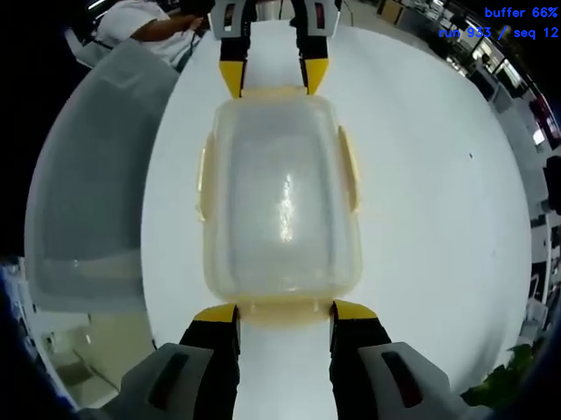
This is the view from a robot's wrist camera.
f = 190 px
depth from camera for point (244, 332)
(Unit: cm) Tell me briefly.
I'd say 17.3 centimetres.
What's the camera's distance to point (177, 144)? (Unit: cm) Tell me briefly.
About 21.8 centimetres from the camera.
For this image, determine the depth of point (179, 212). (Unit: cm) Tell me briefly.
Depth: 20.1 centimetres.
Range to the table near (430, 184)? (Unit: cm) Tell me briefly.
That's 20.8 centimetres.
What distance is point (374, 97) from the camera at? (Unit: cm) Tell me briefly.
The depth is 23.8 centimetres.
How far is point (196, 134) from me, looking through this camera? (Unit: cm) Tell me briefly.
22.1 centimetres from the camera.
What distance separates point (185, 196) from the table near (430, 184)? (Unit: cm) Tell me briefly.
Approximately 33.5 centimetres.
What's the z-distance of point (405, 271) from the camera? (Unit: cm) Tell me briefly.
That's 18.5 centimetres.
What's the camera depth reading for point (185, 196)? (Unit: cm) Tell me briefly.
About 20.4 centimetres.
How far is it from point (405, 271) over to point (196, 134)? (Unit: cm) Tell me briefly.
approx 32.8 centimetres
